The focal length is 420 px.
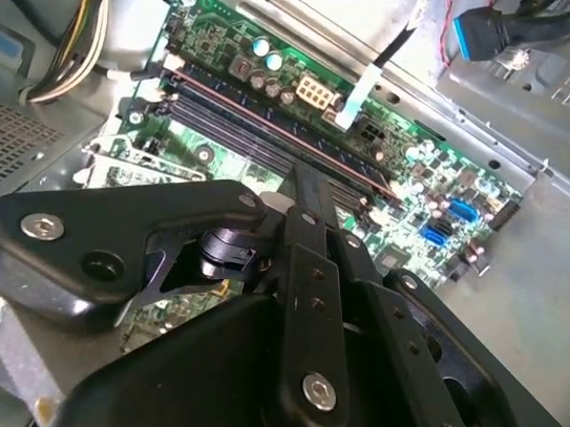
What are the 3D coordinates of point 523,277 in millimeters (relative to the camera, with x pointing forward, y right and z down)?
(249, 144, 39)

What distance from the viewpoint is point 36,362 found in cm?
6.2

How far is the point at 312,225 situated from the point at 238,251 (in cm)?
2.3

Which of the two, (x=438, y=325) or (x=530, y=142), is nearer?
(x=438, y=325)

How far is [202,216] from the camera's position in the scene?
96mm

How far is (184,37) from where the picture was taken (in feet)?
0.704

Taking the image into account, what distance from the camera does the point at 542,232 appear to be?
24.9 cm

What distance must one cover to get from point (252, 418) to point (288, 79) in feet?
0.634

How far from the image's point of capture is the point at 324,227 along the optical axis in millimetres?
123

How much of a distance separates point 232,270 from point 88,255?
44 mm

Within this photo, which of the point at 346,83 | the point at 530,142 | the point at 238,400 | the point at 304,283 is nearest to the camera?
the point at 238,400

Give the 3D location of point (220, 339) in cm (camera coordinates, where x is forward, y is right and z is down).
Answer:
(7.4, -1.1, 2.2)

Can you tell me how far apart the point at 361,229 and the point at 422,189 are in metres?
0.047

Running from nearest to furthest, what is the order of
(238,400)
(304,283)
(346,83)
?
(238,400)
(304,283)
(346,83)

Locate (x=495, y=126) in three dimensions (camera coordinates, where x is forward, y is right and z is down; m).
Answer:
(0.177, 0.092, -0.038)

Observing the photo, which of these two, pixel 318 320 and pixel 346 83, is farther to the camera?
pixel 346 83

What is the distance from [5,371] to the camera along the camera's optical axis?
7.4cm

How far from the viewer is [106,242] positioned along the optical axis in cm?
7.4

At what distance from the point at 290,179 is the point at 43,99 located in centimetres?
15.1

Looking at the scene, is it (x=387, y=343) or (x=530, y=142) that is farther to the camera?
(x=530, y=142)

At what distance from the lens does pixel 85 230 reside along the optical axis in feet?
0.245

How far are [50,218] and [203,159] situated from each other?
0.180m

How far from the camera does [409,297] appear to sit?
0.362 ft
